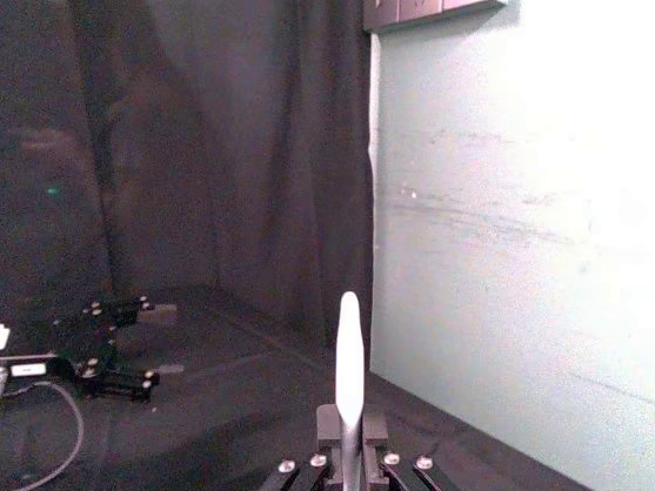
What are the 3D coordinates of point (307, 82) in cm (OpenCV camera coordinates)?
(-3.8, -30.9, 87.5)

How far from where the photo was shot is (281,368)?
57.9 centimetres

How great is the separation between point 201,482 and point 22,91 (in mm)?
635

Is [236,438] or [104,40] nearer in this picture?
[236,438]

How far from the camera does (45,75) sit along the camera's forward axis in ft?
2.275

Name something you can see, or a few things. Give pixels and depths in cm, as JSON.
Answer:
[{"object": "black curtain", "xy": [176, 139], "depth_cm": 82.7}]

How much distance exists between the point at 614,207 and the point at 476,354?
335mm

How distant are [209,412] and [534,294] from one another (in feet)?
1.702

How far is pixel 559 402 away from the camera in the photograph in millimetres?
718

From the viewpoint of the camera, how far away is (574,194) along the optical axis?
66.1cm

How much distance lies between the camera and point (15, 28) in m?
0.661

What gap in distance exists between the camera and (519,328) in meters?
0.752

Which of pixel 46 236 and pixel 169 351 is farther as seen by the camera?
pixel 46 236

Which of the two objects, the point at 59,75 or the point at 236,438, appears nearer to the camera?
the point at 236,438

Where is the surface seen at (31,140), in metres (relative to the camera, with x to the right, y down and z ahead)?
(-0.459, -0.163, 0.702)

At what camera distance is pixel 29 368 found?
1.125 ft

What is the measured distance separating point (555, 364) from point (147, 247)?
2.370 ft

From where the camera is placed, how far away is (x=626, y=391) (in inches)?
25.38
